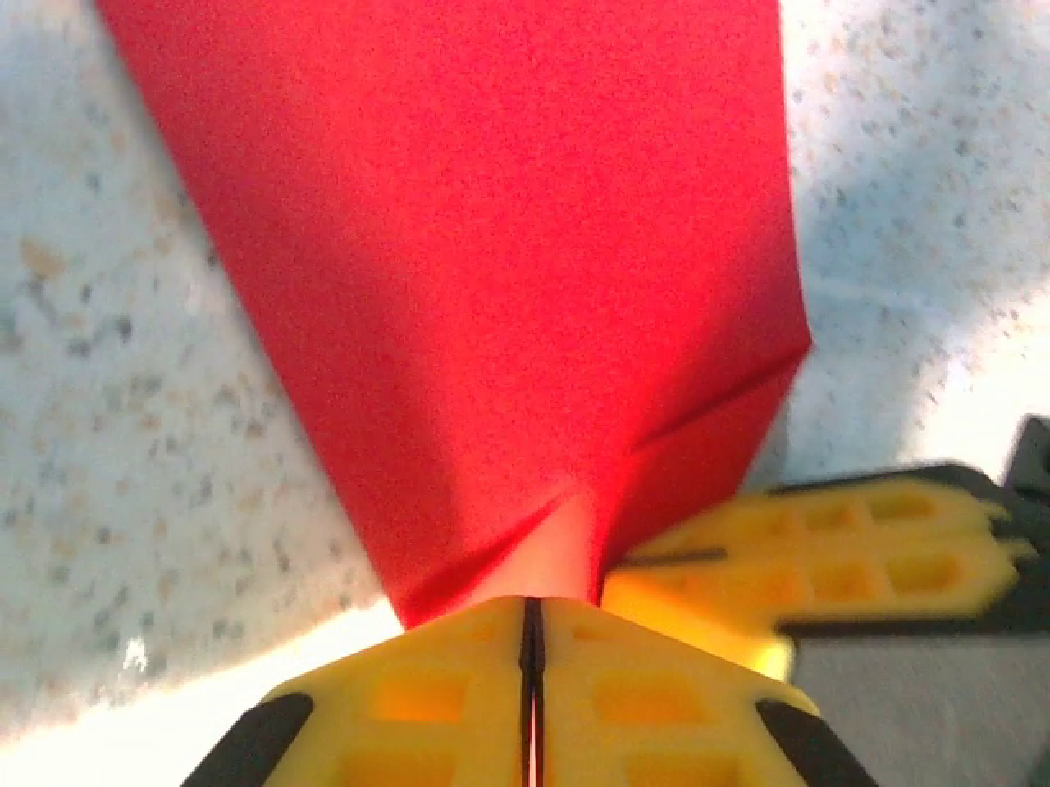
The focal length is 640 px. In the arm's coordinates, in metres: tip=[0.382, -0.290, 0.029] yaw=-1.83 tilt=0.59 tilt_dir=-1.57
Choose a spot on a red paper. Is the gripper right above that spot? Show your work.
Red paper: pixel (497, 222)
Going straight down, the gripper lands at: (482, 573)
Gap right in the picture ~ 0.005 m
Gap up in the picture ~ 0.056 m
Picture right, in the arm's axes = (cos(yaw), sin(yaw)) = (cos(-1.83), sin(-1.83)) = (-0.256, -0.967)
Picture up, in the arm's axes = (-sin(yaw), cos(yaw)) = (0.967, -0.256)
Move = gap right * picture right + gap up * picture up = 0.005 * (-0.256, -0.967) + 0.056 * (0.967, -0.256) = (0.053, -0.019) m
Target = tip + move = (0.382, -0.290) + (0.053, -0.019) = (0.435, -0.309) m
Length of the move = sqrt(0.053**2 + (-0.019)**2) = 0.056 m
Lined up (within 0.02 m)? 0.056 >= 0.02, so no
